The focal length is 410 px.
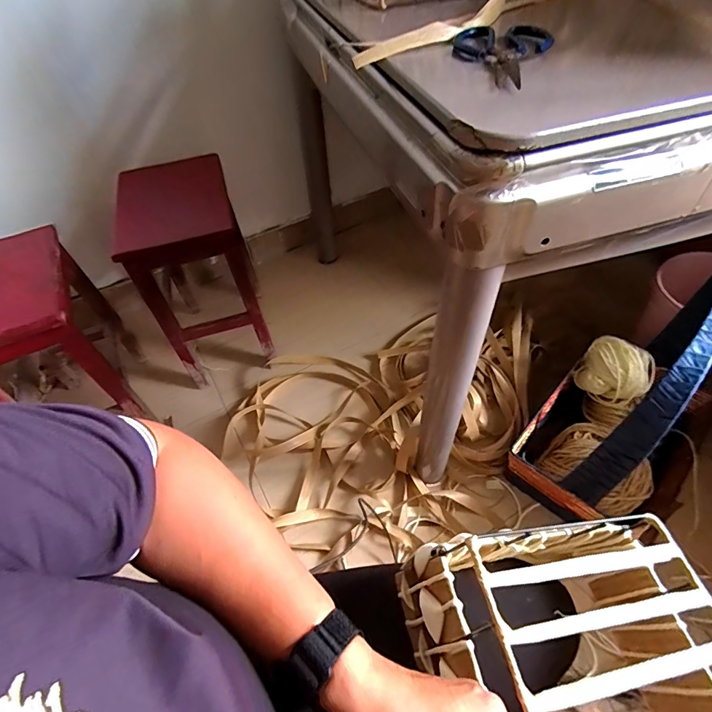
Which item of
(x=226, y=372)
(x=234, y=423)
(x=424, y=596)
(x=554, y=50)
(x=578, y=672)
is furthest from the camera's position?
(x=226, y=372)

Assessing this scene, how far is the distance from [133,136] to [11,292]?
0.58 meters

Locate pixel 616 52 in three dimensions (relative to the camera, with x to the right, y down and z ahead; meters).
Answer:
(0.505, -0.588, 0.803)

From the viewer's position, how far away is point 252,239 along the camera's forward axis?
4.696 ft

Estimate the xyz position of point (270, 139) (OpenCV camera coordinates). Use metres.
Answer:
(-0.264, -0.665, 1.268)

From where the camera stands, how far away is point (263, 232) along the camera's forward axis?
4.689 ft

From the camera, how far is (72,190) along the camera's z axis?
109.8cm

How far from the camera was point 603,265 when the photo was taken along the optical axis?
1176 mm

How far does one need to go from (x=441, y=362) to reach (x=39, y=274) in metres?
0.76

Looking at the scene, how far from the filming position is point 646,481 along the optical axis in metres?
0.79

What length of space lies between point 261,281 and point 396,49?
0.98 metres

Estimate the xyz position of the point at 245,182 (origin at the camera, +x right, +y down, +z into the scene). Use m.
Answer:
(-0.356, -0.559, 1.329)

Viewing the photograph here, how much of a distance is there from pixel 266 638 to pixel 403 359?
934 mm

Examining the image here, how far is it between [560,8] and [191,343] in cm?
113.8

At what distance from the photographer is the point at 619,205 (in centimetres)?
41.6

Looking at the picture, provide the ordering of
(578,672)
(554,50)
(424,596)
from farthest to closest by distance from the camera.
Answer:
(554,50)
(578,672)
(424,596)

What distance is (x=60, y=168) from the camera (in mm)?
1050

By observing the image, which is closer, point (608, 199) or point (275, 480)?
point (608, 199)

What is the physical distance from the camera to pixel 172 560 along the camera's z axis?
0.29 meters

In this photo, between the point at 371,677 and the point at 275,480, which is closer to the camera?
the point at 371,677

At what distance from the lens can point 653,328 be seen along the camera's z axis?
41.36 inches

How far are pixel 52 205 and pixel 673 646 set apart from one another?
5.428ft
